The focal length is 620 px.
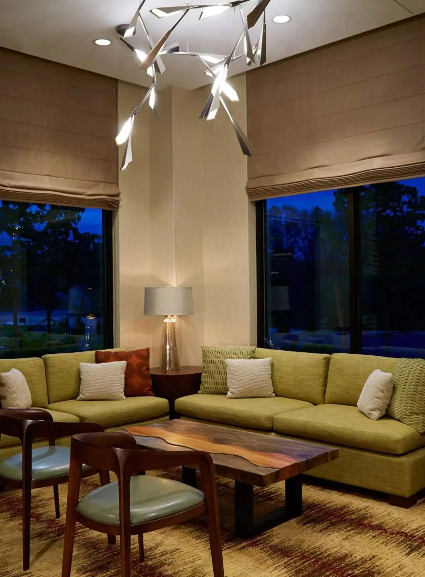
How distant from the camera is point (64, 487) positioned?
4213 mm

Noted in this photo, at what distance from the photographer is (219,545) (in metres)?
2.68

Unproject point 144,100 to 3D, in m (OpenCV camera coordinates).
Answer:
(-0.40, -1.11, 3.64)

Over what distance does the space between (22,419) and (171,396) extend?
2.17m

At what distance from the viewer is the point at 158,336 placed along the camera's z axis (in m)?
5.96

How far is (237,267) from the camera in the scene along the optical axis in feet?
18.8

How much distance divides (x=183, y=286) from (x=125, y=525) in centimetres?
355

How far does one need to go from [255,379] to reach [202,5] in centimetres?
280

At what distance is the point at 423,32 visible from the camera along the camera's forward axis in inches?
175

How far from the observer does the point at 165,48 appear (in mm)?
3822

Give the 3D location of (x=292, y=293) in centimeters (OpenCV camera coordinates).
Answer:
(73, 4, 556)

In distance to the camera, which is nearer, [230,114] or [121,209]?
[230,114]

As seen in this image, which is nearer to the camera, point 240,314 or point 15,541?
point 15,541

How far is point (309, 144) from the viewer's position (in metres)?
5.18

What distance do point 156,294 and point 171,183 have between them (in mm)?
1094

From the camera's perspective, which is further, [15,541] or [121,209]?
[121,209]

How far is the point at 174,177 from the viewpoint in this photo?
18.9 feet

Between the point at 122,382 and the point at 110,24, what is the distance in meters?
2.76

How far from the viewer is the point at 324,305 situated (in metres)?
5.29

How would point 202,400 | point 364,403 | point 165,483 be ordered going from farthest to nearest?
point 202,400 > point 364,403 > point 165,483

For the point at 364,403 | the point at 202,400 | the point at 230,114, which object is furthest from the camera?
the point at 202,400

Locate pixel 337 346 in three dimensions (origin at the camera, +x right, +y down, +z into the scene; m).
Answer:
(1.06, 0.49, 5.21)

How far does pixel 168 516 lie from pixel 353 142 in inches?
133
